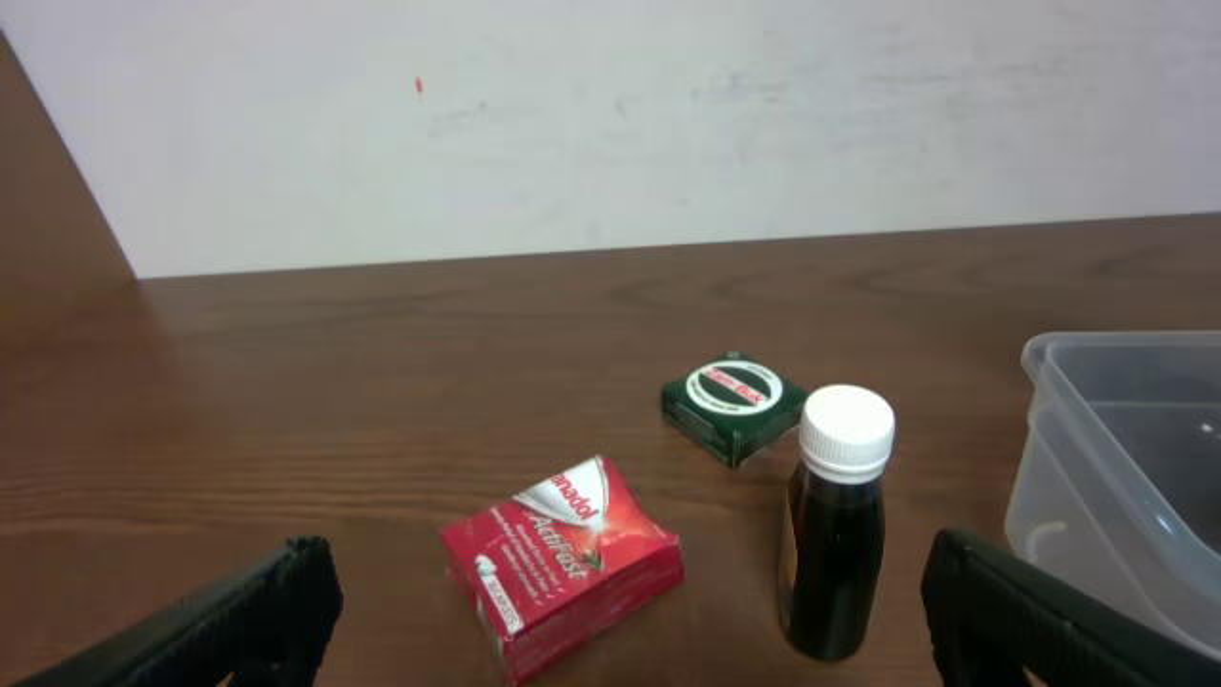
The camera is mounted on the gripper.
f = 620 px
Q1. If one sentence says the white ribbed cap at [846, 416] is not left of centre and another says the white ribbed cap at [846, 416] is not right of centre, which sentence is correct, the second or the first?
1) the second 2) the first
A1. 2)

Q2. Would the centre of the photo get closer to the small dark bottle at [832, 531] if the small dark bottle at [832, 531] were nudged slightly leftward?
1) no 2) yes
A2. 2)

